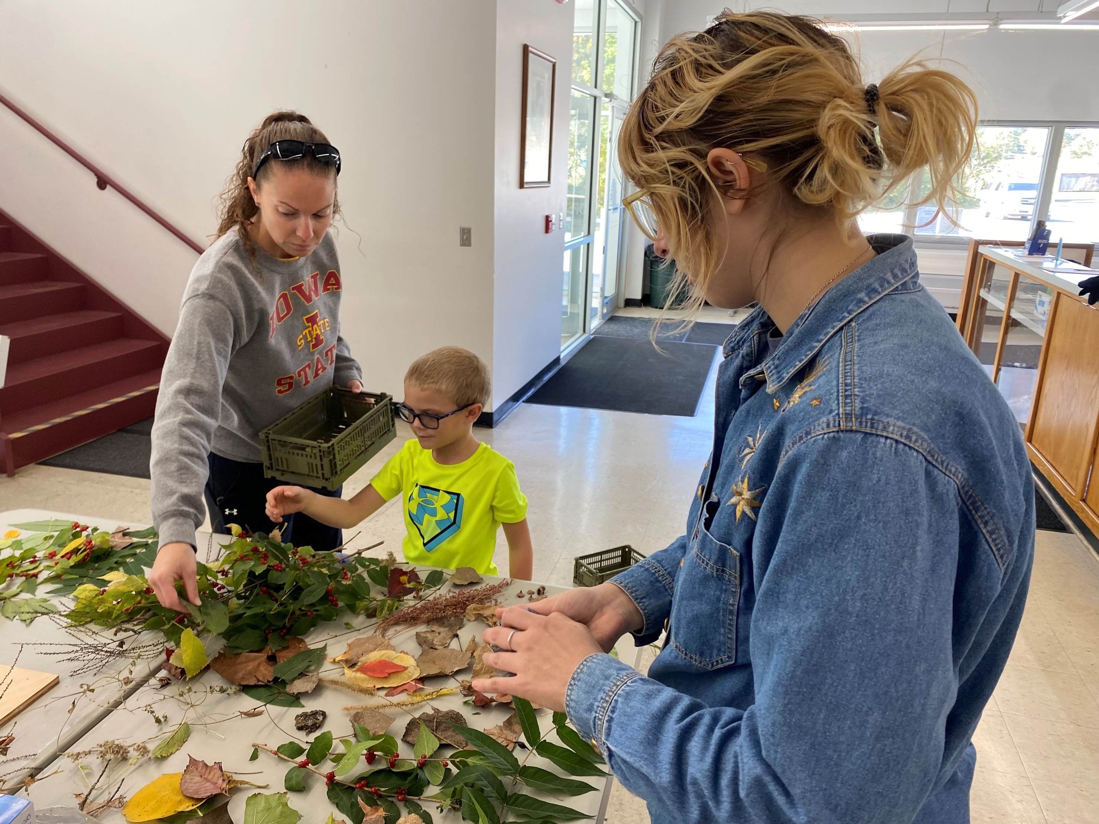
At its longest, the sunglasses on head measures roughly 13 cm.
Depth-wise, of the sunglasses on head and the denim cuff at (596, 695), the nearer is the denim cuff.
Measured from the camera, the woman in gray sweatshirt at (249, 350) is 177 cm away.
